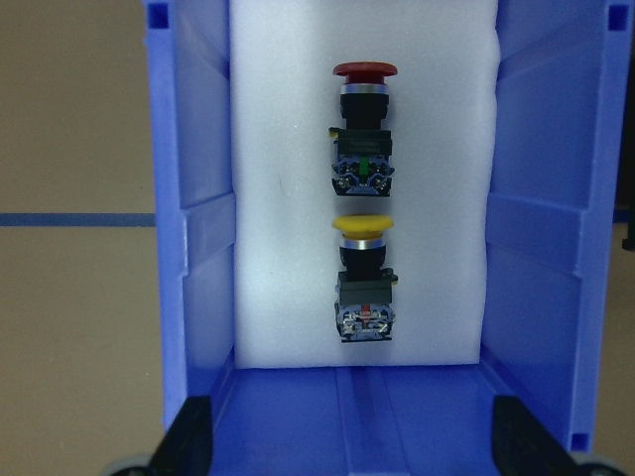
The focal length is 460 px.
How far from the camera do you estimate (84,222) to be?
1.098 feet

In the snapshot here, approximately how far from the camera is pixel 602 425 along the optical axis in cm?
36.6

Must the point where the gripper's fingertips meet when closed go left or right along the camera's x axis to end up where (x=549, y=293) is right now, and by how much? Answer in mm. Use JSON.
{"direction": "right", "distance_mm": 105}

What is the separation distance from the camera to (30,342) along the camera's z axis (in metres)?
0.348

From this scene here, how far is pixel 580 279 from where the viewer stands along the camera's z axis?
0.207 metres

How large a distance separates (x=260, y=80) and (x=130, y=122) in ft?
0.328

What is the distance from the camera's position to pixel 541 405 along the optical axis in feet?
0.796

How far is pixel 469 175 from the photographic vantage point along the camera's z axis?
1.013ft

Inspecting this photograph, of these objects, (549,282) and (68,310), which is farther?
(68,310)

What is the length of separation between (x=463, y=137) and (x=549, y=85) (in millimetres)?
74

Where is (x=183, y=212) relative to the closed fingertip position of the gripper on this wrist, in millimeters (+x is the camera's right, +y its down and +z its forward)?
(-75, -70, 50)

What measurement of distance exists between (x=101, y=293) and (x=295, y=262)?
0.493 feet

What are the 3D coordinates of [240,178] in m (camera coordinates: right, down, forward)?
(-0.053, -0.042, 0.308)

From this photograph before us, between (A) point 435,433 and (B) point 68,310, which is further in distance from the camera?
(B) point 68,310

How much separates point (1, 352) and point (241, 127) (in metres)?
0.253

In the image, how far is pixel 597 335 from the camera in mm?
209

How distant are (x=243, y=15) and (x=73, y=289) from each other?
230mm

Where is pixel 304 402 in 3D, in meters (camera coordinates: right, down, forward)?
(-0.010, 0.100, 0.284)

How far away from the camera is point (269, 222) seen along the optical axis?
31.3 cm

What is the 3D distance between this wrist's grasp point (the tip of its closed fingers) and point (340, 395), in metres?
0.138

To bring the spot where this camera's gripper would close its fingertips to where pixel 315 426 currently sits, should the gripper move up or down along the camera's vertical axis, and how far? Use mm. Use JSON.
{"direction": "down", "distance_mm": 49}

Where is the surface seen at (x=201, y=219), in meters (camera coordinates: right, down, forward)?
(-0.061, -0.010, 0.236)

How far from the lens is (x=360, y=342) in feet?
1.060

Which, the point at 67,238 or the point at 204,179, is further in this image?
the point at 67,238

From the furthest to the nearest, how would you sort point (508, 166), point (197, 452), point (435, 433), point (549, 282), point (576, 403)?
point (508, 166) → point (435, 433) → point (549, 282) → point (576, 403) → point (197, 452)

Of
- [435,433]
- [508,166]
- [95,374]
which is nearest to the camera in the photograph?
[435,433]

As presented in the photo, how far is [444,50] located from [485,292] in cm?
16.4
